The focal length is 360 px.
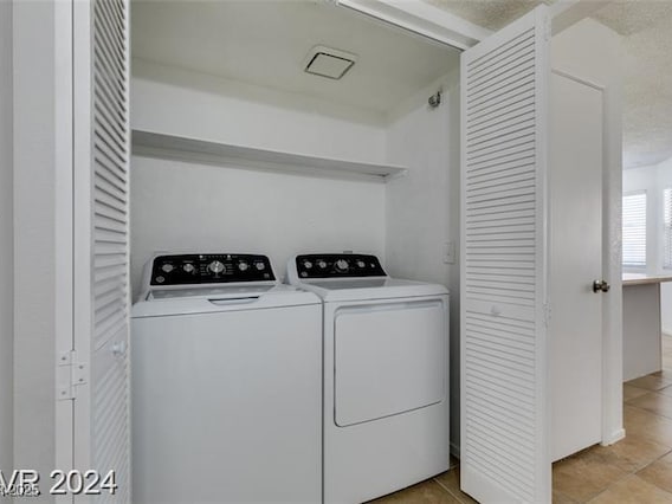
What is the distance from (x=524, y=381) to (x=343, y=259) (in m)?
1.28

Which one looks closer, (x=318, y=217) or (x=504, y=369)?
(x=504, y=369)

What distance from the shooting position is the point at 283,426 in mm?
1551

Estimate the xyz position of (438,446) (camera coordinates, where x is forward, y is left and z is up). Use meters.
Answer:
(1.88, -0.55, -1.03)

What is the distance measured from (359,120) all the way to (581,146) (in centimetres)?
148

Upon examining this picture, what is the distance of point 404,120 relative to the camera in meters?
2.60

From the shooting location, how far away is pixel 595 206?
2.04 m

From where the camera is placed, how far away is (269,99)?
7.99 feet

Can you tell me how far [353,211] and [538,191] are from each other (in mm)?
1446

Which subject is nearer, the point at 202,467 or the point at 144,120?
the point at 202,467

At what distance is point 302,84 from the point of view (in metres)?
2.38

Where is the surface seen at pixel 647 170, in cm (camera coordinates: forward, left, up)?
(532, -482, 125)

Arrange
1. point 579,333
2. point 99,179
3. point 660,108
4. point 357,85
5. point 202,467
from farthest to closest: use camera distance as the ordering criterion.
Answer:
point 660,108 > point 357,85 > point 579,333 > point 202,467 > point 99,179

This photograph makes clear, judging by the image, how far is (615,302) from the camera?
6.87 feet

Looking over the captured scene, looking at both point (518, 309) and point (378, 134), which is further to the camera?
point (378, 134)

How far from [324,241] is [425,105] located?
1.15 metres

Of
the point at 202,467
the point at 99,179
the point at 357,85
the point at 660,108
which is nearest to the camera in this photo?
the point at 99,179

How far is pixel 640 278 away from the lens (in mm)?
2986

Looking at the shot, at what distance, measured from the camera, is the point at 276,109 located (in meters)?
2.45

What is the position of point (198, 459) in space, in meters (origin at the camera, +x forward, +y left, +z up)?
(1.42, 0.53, -0.81)

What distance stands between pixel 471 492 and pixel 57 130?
2082 millimetres

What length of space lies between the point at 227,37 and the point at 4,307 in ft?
5.52

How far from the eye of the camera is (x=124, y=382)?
1177 millimetres
